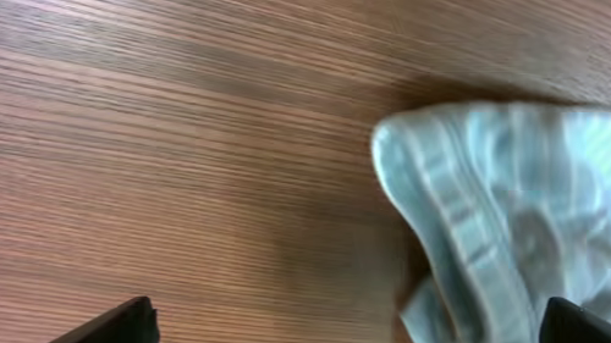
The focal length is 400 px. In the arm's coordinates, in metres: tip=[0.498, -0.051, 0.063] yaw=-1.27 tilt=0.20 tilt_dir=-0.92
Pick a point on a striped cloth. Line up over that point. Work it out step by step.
Striped cloth: at (556, 202)
Where the gripper would land: (317, 192)
Gap right in the image ≈ 0.107 m
Gap up in the image ≈ -0.009 m
Image right, in the arm's axes = (cos(yaw), sin(yaw)) = (cos(-1.27), sin(-1.27)) = (0.296, -0.955)
Image up, in the arm's axes = (-sin(yaw), cos(yaw)) = (0.955, 0.296)
Move = gap right × image right + gap up × image up = 0.107 × (0.296, -0.955) + (-0.009) × (0.955, 0.296) = (0.023, -0.105) m
Goal = tip + move = (0.498, -0.051) + (0.023, -0.105) = (0.521, -0.156) m
Length of the move = √(0.023² + (-0.105)²) = 0.107 m
Already lined up (within 0.02 m)? 0.107 ≥ 0.02, so no
